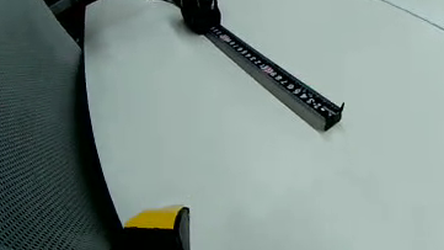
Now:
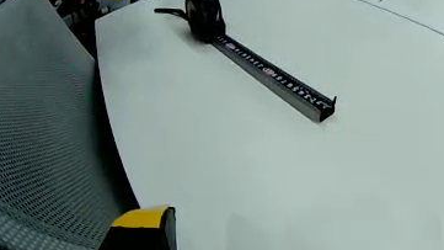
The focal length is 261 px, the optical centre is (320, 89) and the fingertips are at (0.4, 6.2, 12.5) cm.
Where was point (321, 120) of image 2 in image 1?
[326, 129]
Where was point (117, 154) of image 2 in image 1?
[96, 157]
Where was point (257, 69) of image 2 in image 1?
[254, 66]
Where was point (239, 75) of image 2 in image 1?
[234, 72]
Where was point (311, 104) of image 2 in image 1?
[315, 110]
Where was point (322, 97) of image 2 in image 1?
[328, 103]
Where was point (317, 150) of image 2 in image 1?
[319, 162]
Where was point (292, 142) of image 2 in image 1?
[290, 151]
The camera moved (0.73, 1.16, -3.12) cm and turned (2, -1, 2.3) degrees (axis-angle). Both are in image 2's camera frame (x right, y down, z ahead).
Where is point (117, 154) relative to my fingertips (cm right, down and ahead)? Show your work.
Same point in image 1: (96, 157)
Lens distortion: too large to triangulate
Depth by eye ≈ 22.9 cm
Right of the camera ≈ -23.6 cm
Down from the camera ≈ 7.5 cm
Offset = (right, down, depth) - fingertips = (-23.6, 7.5, 22.9) - (0.4, 6.2, 12.5) = (-24.0, 1.3, 10.4) cm
Is that point where the fingertips would close? no
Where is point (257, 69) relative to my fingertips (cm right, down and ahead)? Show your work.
Same point in image 1: (254, 66)
Lens distortion: small
Without the rotation = (254, 66) rotated by (-2, 1, -2.3) degrees = (258, 78)
Shift in y = 78 - 69 = 9 px, too small to triangulate
Depth by eye ≈ 33.9 cm
Right of the camera ≈ -8.3 cm
Down from the camera ≈ -2.7 cm
Offset = (right, down, depth) - fingertips = (-8.3, -2.7, 33.9) - (0.4, 6.2, 12.5) = (-8.7, -8.9, 21.4) cm
Is that point where the fingertips would close? no
